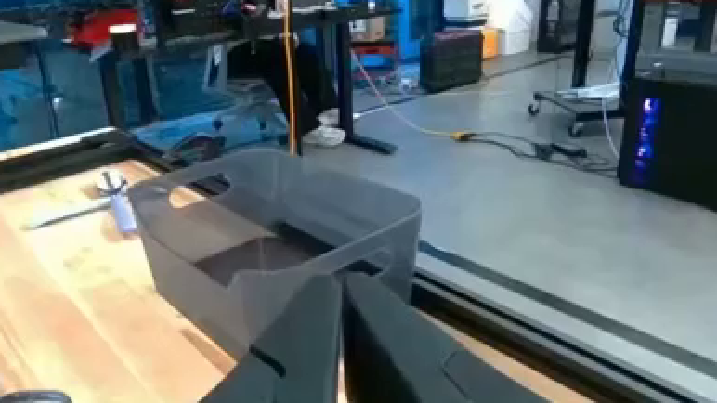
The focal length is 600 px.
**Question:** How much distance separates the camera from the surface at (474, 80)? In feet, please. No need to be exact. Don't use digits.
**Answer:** Sixteen feet

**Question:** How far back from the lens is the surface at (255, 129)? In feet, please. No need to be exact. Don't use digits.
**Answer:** Twelve feet

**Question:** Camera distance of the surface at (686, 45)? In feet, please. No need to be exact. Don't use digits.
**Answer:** Ten feet

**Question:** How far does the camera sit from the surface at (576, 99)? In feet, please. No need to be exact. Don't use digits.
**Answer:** Twelve feet

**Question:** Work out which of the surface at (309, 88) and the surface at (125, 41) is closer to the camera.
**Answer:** The surface at (125, 41)

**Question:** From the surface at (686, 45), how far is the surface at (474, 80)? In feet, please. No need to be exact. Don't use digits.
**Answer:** Six feet

